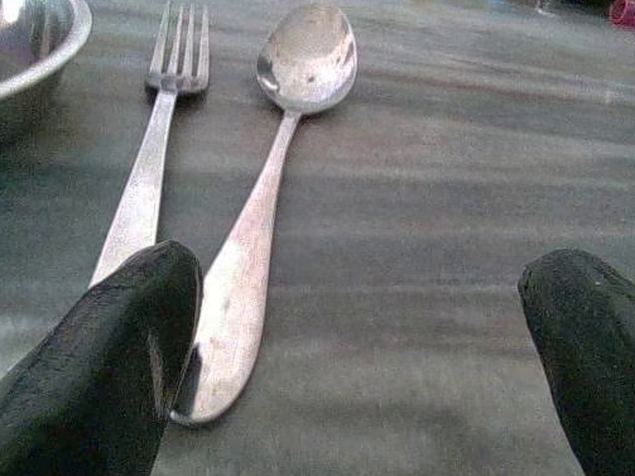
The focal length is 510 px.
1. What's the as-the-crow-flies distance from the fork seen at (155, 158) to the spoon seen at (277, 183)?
3.5 centimetres.
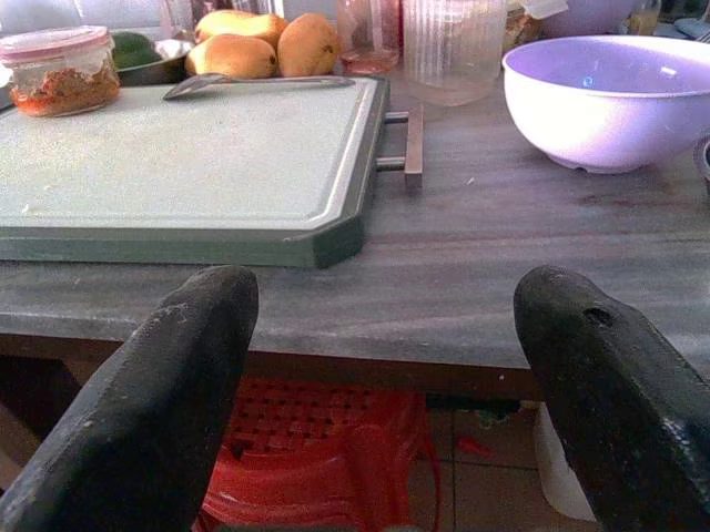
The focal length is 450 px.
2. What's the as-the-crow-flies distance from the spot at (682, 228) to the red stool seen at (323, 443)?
35.2 centimetres.
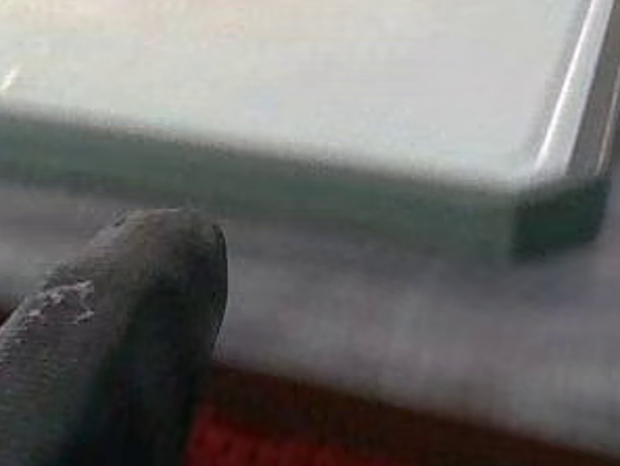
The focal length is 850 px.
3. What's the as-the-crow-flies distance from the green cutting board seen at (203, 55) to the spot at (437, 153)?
11.3 centimetres.
